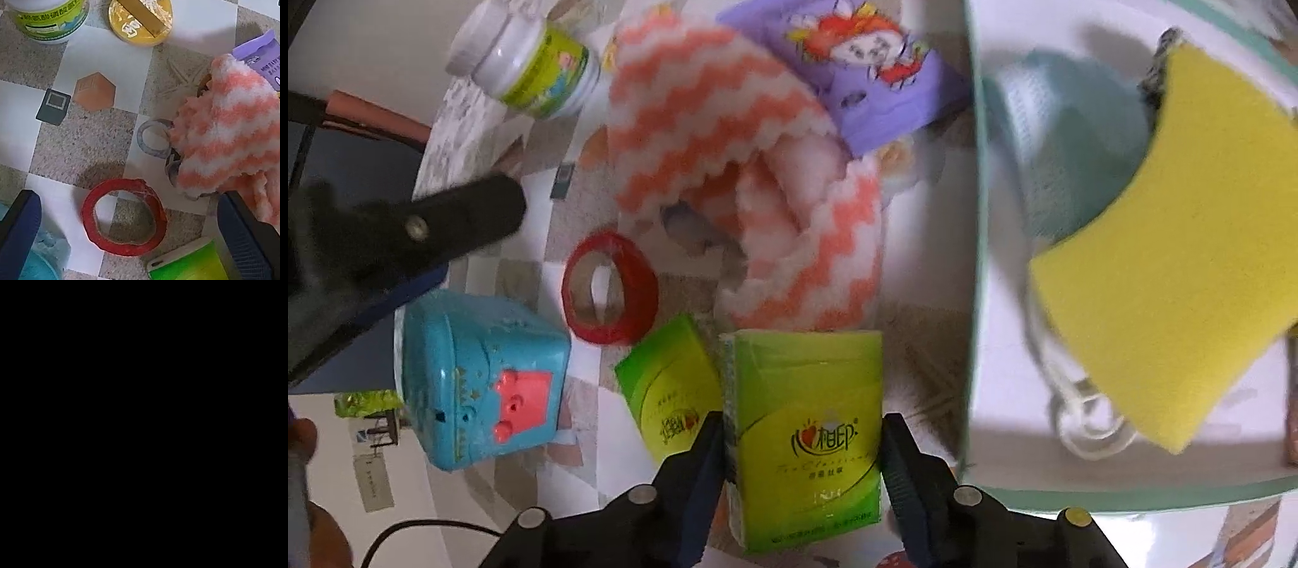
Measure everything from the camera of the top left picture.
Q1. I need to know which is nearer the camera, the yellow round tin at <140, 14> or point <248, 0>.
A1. Pretty sure it's the yellow round tin at <140, 14>.

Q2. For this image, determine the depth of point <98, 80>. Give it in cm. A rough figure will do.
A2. About 21 centimetres.

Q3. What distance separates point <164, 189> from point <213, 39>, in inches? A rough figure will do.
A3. Around 5 inches.

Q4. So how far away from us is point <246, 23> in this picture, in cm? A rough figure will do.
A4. 23 centimetres from the camera.

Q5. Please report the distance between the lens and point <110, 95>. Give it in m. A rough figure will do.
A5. 0.21 metres or so.

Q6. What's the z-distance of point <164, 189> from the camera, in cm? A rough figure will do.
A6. That's 20 centimetres.

